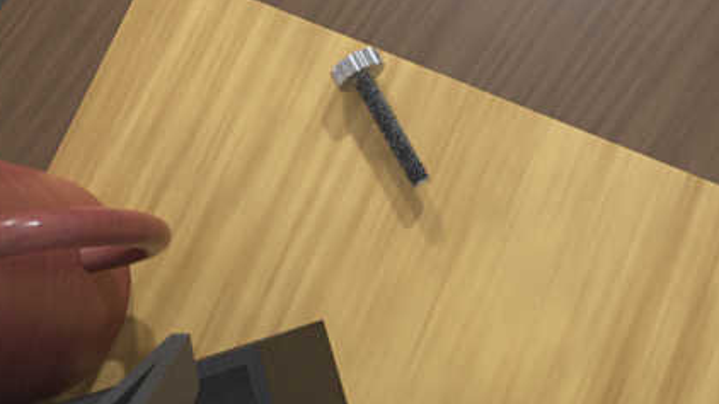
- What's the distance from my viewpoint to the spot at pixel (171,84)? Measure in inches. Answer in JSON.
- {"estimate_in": 9.9}
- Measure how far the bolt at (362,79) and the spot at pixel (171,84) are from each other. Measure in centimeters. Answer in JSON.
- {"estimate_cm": 7.5}
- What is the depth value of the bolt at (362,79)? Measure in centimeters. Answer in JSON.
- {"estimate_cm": 23.0}
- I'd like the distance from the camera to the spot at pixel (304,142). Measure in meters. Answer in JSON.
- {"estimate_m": 0.243}
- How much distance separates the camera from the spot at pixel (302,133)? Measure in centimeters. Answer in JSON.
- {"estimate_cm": 24.4}
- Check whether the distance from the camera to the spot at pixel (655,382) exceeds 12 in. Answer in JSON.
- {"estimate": false}
